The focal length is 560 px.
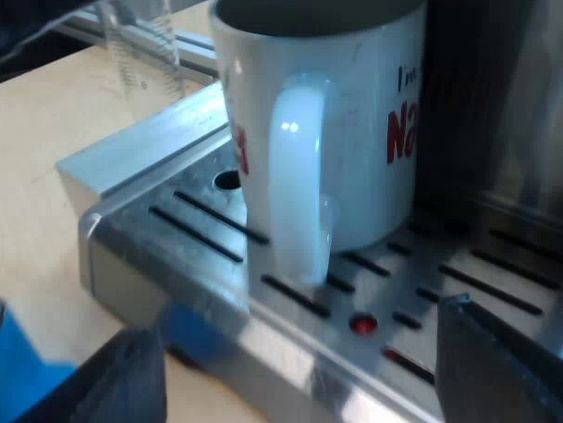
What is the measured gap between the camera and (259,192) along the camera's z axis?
0.775ft

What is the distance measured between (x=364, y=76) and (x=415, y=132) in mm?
49

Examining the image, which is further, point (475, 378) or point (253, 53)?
point (253, 53)

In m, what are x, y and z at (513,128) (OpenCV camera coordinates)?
(0.095, -0.034, 0.233)

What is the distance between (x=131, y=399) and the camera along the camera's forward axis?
93 mm

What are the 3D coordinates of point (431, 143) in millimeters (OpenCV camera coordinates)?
(70, -32, 266)

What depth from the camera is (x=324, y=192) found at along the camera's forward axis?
0.219 m

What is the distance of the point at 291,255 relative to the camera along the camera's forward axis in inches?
7.33

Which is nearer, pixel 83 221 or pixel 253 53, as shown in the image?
pixel 253 53

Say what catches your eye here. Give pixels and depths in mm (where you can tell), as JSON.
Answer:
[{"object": "measuring glass", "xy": [143, 49]}, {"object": "desk", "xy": [42, 179], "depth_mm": 424}]

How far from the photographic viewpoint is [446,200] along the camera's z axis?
263mm

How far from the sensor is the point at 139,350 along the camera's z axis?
0.097 m

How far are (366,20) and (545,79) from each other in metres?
0.071

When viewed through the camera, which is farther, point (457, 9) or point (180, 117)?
point (180, 117)

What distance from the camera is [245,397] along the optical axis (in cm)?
23.2

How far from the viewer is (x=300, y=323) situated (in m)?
0.214

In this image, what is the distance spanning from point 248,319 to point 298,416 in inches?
1.60

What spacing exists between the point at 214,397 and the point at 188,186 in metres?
0.106
